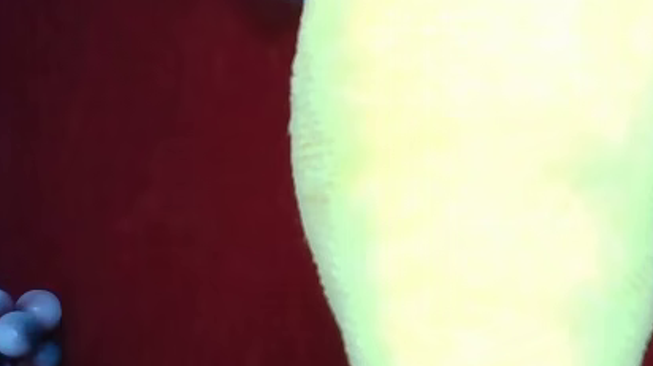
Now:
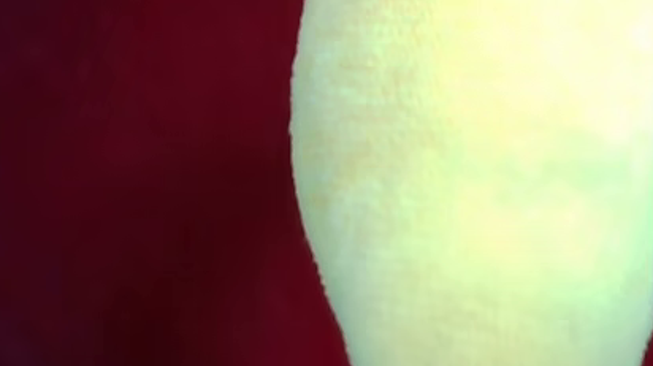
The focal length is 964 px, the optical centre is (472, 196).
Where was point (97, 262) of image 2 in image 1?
[262, 362]
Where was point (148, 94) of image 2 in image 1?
[257, 213]
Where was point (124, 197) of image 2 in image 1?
[266, 302]
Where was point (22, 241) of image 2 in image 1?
[202, 363]
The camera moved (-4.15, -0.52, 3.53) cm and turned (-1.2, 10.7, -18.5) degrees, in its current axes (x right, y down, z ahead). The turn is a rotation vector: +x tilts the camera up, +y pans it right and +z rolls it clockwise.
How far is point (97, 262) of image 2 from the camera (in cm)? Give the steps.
Match in image 1: (262, 362)
Lens distortion: small
With the camera's turn undone = (262, 362) rotated by (1.2, -10.7, 18.5) degrees = (24, 242)
Disparity in x = 24 - 97 = -73 px
Pixels from centre = 24 - 472 = -448 px
Depth = (focal length * move right - pixels from centre * move ahead) / disparity = (964 * (-4.15) - (-448) * 3.53) / (-73) = (-4000.6 - (-1581.44)) / (-73) = -2419.16 / (-73) = 33.1 cm
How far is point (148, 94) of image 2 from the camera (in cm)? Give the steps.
Match in image 1: (257, 213)
Lens distortion: small
With the camera's turn undone = (257, 213) rotated by (1.2, -10.7, 18.5) degrees = (70, 90)
Disparity in x = 70 - 148 = -78 px
Pixels from centre = 70 - 472 = -402 px
Depth = (focal length * move right - pixels from centre * move ahead) / disparity = (964 * (-4.15) - (-402) * 3.53) / (-78) = (-4000.6 - (-1419.06)) / (-78) = -2581.54 / (-78) = 33.1 cm
